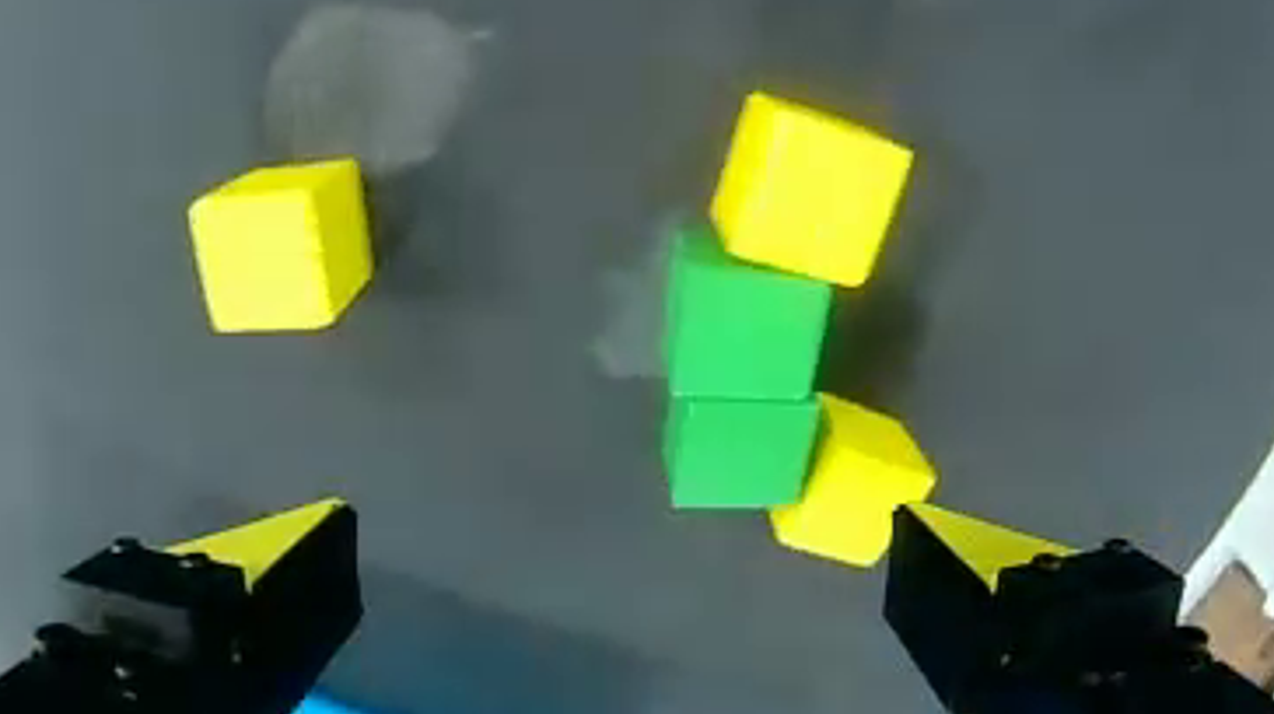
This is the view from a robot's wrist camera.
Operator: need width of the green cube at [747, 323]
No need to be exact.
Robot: Best guess: 3 cm.
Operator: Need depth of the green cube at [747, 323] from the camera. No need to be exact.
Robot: 15 cm from the camera.
